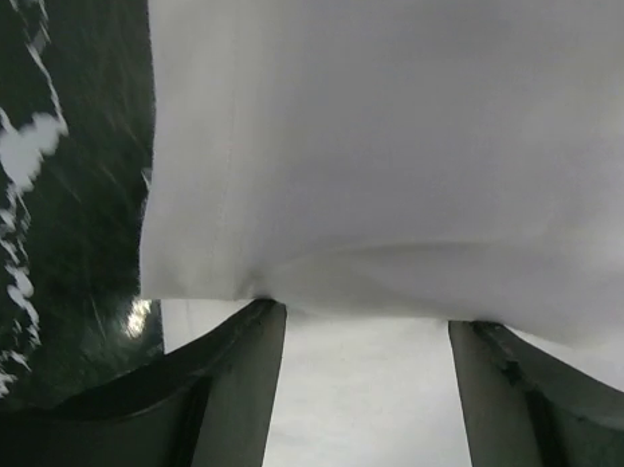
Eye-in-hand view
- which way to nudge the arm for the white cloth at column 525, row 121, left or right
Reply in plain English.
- Right, I think.
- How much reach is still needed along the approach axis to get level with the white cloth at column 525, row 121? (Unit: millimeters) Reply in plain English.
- Roughly 8 millimeters ahead of the tips.
